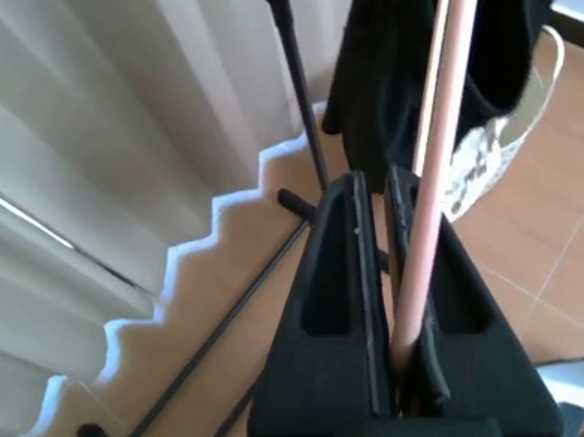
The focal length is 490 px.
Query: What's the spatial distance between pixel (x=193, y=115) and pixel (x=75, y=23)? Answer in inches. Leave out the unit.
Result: 12.5
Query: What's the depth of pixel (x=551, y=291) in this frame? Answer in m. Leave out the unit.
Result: 1.190
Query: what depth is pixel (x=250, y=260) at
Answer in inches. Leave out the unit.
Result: 54.0
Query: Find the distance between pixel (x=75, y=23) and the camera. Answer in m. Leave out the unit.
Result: 0.761
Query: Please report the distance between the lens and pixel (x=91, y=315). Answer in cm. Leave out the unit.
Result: 114.3
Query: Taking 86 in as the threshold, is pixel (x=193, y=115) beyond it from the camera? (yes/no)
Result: No.
